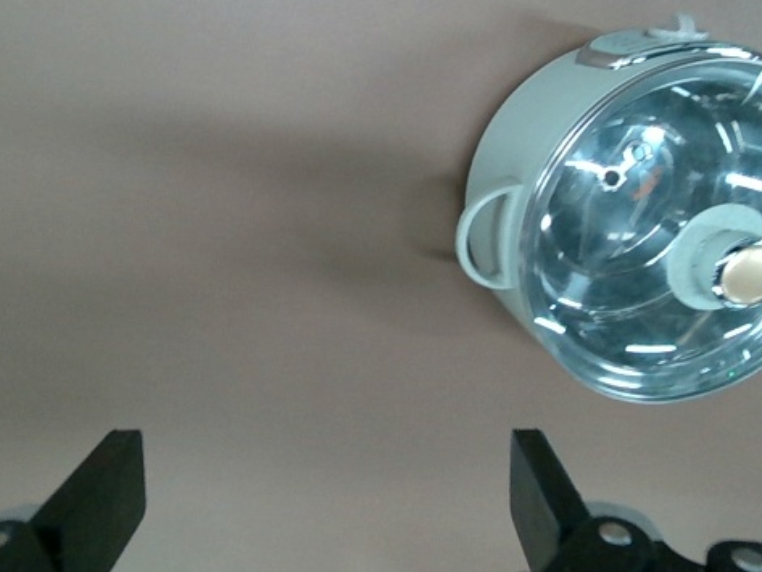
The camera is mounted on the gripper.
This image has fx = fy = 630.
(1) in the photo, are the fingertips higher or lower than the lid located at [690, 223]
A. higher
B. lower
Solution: B.
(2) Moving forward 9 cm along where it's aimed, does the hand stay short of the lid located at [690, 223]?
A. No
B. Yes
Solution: B.
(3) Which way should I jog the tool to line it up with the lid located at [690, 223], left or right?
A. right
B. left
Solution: A.
